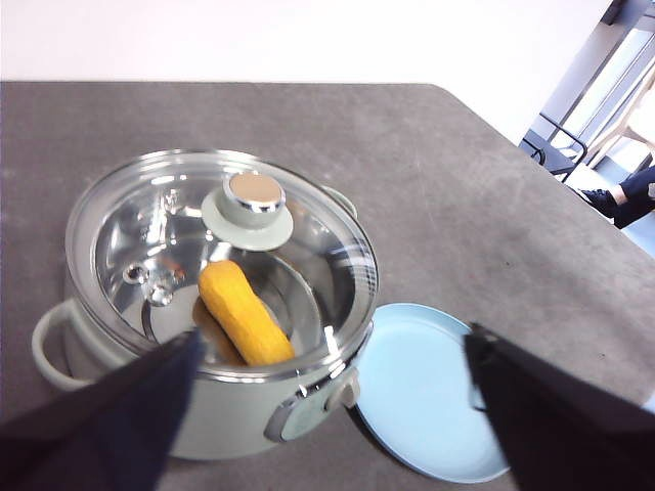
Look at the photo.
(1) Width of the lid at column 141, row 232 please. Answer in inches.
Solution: 6.7 in.
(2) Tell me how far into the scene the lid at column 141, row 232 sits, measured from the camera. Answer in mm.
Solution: 390 mm.
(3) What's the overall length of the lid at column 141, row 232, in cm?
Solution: 24.1 cm.
